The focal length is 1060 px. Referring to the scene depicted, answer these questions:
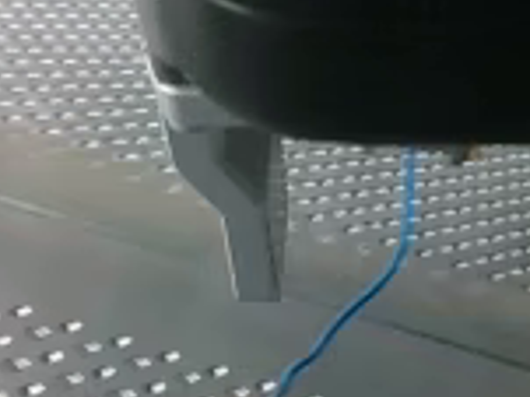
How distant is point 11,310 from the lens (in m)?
0.432

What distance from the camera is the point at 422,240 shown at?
55.7 cm

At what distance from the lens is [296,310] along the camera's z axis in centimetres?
47.6

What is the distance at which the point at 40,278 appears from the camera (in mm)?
451

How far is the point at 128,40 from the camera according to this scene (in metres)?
0.669

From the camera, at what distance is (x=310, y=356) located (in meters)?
0.446

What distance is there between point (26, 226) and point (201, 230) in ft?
0.263

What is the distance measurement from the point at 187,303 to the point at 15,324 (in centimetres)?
7.2

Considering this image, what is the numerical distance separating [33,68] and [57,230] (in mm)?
154

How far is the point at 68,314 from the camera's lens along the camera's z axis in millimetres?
437

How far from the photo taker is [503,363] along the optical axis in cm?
48.1

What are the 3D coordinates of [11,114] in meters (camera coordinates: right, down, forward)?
(-0.126, -0.042, 0.558)

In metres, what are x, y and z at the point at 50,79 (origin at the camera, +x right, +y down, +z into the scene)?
(-0.115, -0.065, 0.601)

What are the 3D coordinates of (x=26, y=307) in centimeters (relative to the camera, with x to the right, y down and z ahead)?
(-9.3, 4.3, 43.4)

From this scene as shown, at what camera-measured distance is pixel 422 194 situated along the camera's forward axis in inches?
23.62

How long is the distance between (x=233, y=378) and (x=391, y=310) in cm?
10.0

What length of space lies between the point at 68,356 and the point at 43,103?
199mm

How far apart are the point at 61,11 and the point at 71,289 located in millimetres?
278
